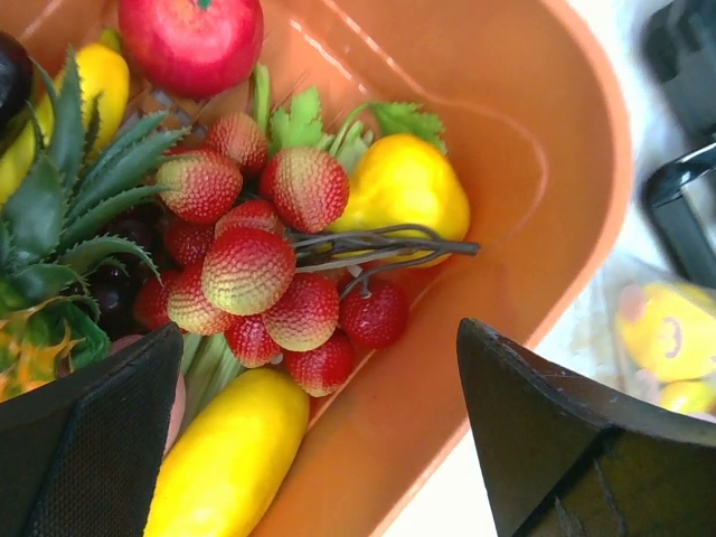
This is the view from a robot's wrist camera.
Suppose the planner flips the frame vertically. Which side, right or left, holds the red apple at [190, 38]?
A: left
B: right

A: left

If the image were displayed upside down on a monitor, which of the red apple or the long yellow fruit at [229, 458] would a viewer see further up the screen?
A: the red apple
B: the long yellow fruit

B: the long yellow fruit

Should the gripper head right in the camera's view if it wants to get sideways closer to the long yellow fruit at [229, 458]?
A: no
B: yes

A: no

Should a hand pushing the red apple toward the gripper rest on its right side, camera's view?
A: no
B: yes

A: no

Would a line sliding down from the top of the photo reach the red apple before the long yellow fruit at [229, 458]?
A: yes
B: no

A: yes

